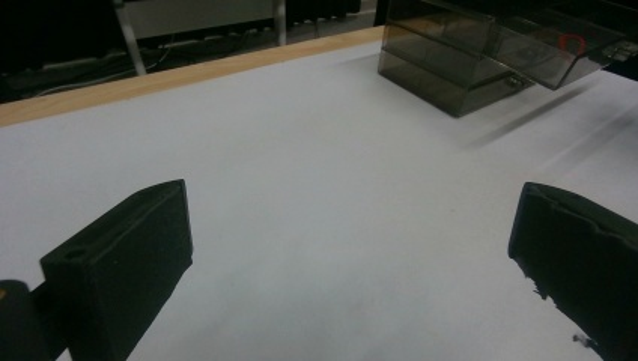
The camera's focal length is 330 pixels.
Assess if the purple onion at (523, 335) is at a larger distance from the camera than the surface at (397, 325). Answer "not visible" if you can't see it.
not visible
